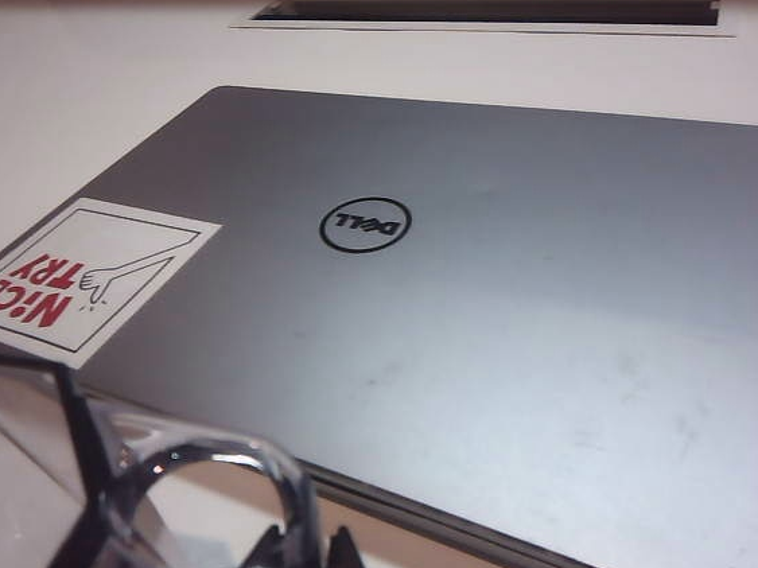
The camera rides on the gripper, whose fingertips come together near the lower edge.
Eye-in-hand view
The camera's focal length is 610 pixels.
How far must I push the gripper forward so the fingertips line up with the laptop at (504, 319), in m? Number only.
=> 0.119
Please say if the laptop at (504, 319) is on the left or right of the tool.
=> right
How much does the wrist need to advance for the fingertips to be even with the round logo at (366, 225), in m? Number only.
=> 0.182
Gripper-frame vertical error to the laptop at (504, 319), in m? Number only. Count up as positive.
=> -0.032
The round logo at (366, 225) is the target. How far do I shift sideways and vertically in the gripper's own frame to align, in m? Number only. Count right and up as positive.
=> [0.005, -0.024]
